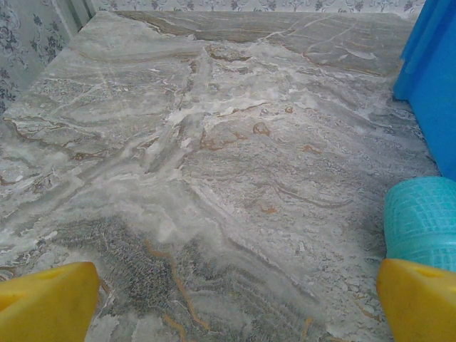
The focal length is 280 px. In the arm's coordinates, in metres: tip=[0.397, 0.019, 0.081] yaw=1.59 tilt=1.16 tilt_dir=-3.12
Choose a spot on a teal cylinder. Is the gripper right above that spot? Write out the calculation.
Teal cylinder: pixel (422, 221)
Spot straight below the gripper: (238, 322)
Gap right in the picture ≈ 0.087 m
Gap up in the picture ≈ 0.032 m
Picture right, in the arm's axes = (cos(yaw), sin(yaw)) = (cos(1.59), sin(1.59)) = (-0.019, 1.000)
Picture up, in the arm's axes = (-sin(yaw), cos(yaw)) = (-1.000, -0.019)
Move = gap right × picture right + gap up × picture up = 0.087 × (-0.019, 1.000) + 0.032 × (-1.000, -0.019) = (-0.034, 0.086) m
Target = tip + move = (0.397, 0.019) + (-0.034, 0.086) = (0.363, 0.105) m
Distance to move = √((-0.034)² + 0.086²) = 0.092 m
Lined up (within 0.02 m)? 0.092 ≥ 0.02, so no
